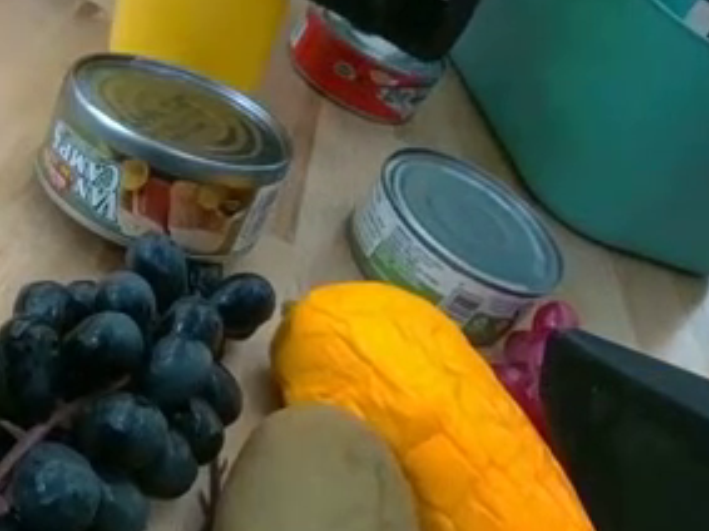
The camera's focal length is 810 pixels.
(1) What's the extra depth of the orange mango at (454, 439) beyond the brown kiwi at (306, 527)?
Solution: 0.042 m
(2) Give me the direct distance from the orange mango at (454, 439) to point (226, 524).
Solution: 0.065 m
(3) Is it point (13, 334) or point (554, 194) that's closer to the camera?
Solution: point (13, 334)
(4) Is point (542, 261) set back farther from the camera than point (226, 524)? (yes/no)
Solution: yes
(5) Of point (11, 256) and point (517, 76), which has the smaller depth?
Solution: point (11, 256)
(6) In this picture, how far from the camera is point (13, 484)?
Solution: 0.157 m
